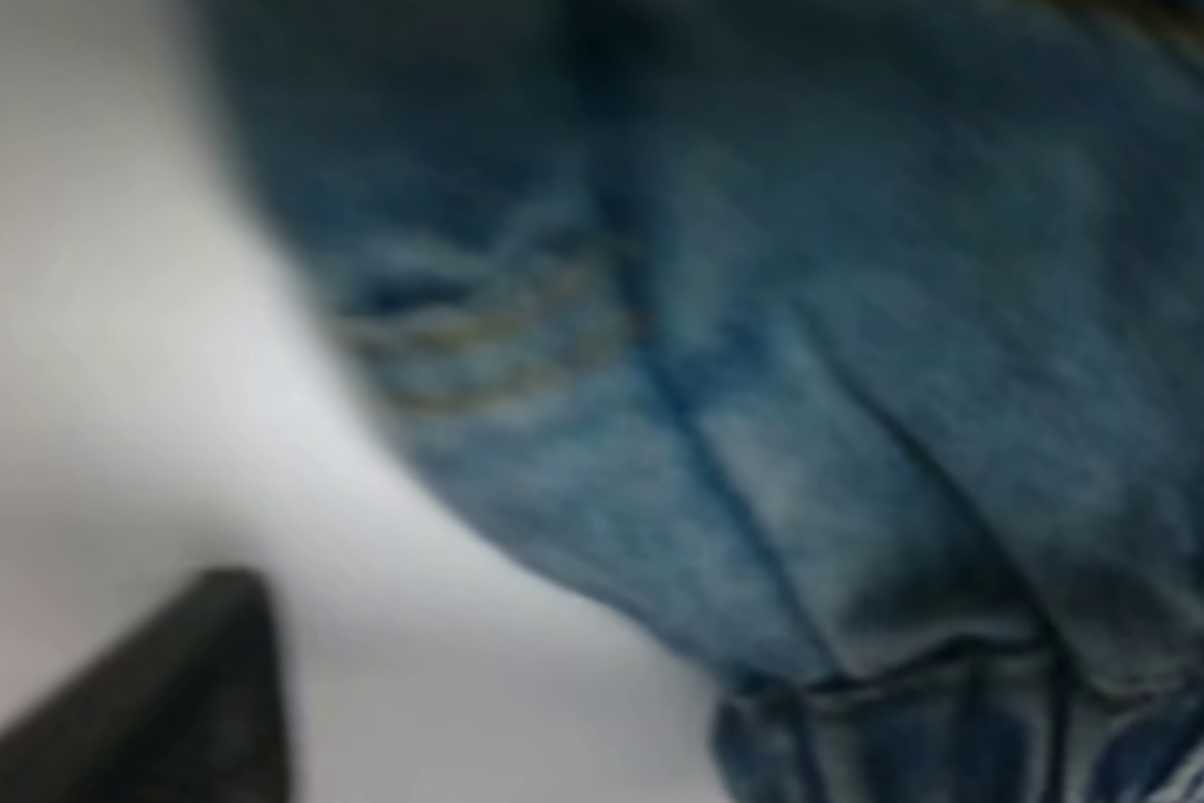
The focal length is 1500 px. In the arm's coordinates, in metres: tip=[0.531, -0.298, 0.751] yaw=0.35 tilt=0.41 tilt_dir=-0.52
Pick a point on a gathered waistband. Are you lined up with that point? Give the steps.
Gathered waistband: pixel (982, 772)
Where the gripper would land: (772, 652)
Gap right in the image ≈ 0.019 m
Gap up in the image ≈ -0.016 m
Image right, in the arm's axes = (cos(yaw), sin(yaw)) = (cos(0.35), sin(0.35)) = (0.939, 0.343)
Image up, in the arm's axes = (-sin(yaw), cos(yaw)) = (-0.343, 0.939)
Move = gap right × image right + gap up × image up = 0.019 × (0.939, 0.343) + (-0.016) × (-0.343, 0.939) = (0.023, -0.009) m
Goal = tip + move = (0.531, -0.298) + (0.023, -0.009) = (0.554, -0.307) m
Distance to move = √(0.023² + (-0.009)²) = 0.025 m
Lined up (within 0.02 m)? 0.025 ≥ 0.02, so no
